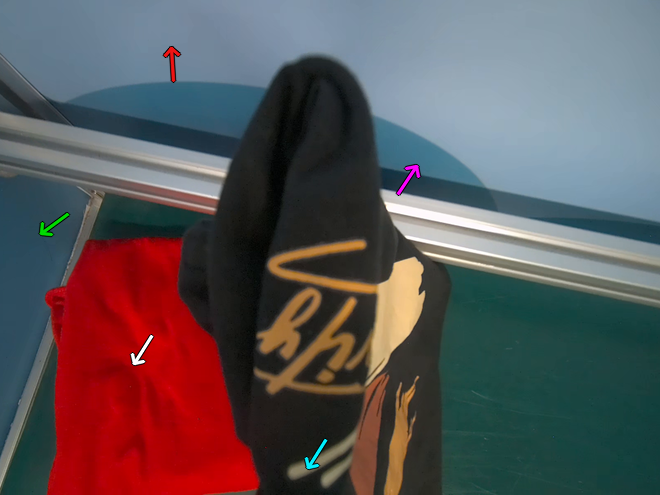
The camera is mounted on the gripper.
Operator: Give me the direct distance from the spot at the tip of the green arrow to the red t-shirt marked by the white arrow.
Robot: 0.160 m
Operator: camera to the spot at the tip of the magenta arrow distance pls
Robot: 0.219 m
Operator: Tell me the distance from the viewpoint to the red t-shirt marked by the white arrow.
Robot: 0.201 m
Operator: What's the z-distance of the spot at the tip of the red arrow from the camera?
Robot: 0.155 m
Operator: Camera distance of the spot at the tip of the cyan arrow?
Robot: 0.059 m
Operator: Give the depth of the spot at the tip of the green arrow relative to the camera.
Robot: 0.238 m
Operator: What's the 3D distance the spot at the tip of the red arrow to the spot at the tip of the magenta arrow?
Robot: 0.177 m
